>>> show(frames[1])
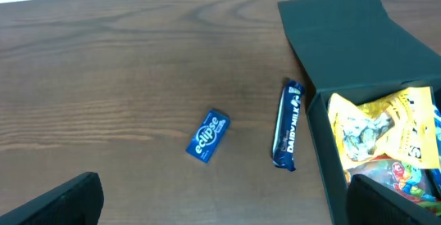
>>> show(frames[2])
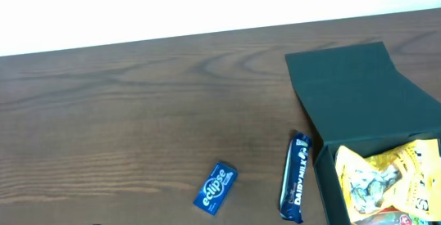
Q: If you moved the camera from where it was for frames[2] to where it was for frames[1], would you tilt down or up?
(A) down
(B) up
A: (A)
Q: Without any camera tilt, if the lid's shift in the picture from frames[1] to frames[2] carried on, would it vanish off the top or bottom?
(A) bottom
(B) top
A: (A)
